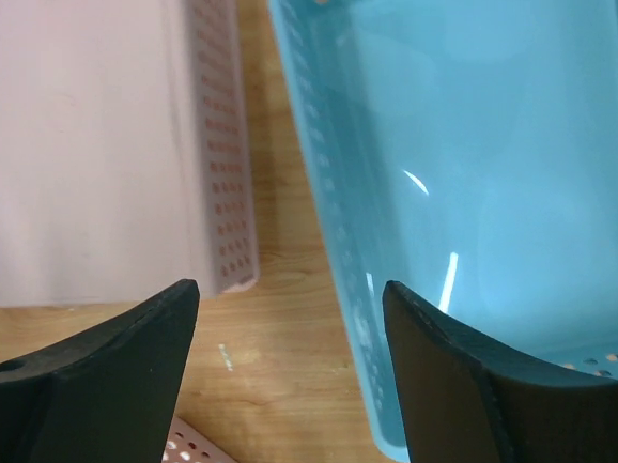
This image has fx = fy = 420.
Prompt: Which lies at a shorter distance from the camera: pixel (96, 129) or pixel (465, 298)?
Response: pixel (96, 129)

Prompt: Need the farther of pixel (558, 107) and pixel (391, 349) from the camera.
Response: pixel (558, 107)

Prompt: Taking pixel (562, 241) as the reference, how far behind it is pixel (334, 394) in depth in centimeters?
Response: 6.4

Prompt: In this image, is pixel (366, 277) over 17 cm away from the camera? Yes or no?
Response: yes

